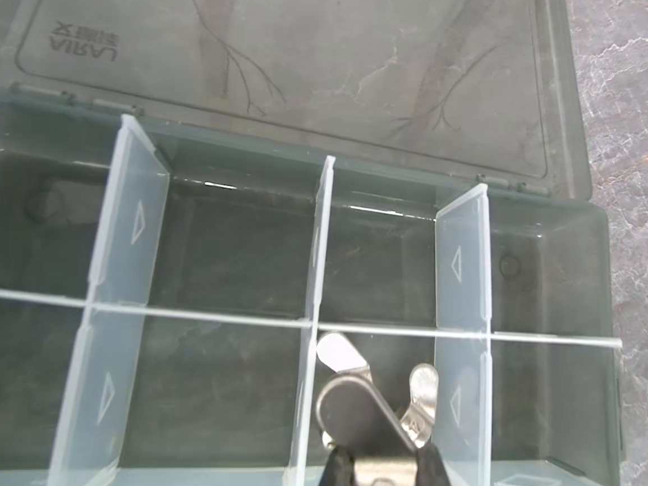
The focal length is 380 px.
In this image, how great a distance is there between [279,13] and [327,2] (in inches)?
1.17

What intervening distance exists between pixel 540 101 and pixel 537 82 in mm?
12

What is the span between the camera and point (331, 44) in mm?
224

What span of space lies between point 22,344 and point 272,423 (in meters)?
0.108

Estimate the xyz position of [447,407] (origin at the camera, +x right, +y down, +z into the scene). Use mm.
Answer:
(61, 75, 174)

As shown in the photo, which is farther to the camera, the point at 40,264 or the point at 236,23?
the point at 236,23

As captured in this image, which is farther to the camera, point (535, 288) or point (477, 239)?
point (535, 288)

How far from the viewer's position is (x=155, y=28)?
0.210 meters

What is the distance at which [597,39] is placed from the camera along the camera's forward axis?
258 millimetres

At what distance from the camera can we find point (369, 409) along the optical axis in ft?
0.295

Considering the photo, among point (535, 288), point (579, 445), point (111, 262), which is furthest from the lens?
point (535, 288)

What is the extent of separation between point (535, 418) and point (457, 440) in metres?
0.072

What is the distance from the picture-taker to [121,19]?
0.207 meters

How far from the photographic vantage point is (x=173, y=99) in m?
0.204

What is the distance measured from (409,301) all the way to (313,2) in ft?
0.564

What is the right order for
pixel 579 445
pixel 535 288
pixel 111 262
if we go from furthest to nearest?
pixel 535 288, pixel 579 445, pixel 111 262

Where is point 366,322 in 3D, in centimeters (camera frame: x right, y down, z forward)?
(2.4, 3.9, 19.5)

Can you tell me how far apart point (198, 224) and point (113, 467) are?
0.329 feet

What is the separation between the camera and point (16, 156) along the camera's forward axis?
19.0 cm

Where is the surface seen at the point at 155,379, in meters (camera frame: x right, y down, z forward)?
(-0.072, 0.057, 0.181)

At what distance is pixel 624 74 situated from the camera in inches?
10.06

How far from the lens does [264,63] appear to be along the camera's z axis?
0.215 meters

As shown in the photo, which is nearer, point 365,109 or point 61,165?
point 61,165
